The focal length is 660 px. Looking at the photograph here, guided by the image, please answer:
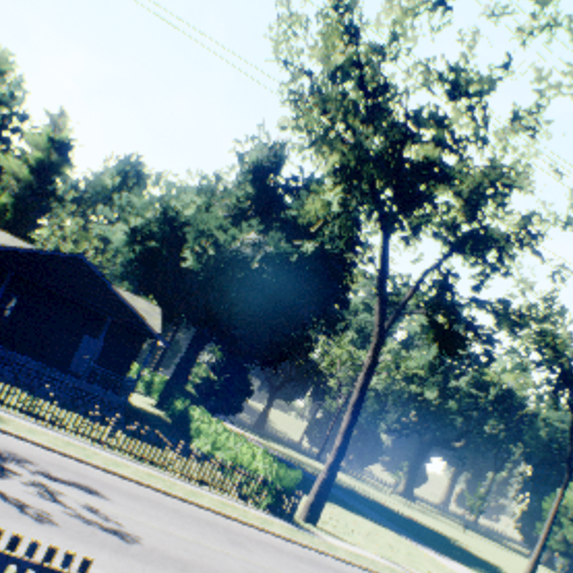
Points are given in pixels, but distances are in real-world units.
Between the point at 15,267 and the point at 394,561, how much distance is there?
21979mm

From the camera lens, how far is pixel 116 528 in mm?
13493

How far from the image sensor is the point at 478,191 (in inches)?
896

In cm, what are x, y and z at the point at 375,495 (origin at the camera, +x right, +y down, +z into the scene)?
(954, 2238, 6790)

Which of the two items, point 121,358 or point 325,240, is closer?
point 121,358

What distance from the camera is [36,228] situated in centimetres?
7525

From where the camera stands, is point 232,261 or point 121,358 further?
point 232,261

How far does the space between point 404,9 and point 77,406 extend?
17.9 m

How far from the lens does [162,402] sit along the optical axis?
54.4m

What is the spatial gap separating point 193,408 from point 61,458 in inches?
852

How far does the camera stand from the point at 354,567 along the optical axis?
69.0ft

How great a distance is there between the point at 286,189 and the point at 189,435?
22.6 metres

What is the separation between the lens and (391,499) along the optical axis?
2934 inches

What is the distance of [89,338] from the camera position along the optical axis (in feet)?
125

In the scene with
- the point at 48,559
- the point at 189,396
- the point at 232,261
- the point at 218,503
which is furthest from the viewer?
the point at 232,261

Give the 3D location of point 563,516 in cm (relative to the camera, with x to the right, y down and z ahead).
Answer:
(3145, 2611, 7122)

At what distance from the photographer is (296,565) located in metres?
17.4

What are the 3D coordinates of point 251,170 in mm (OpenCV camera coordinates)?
(-2557, -8515, 51972)

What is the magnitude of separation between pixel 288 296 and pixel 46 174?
37.6 meters

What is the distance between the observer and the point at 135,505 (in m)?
16.3

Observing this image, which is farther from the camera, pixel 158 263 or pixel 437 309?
pixel 158 263

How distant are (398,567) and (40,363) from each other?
19.5m

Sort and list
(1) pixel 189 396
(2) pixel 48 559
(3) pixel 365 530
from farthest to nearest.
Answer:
1. (1) pixel 189 396
2. (3) pixel 365 530
3. (2) pixel 48 559
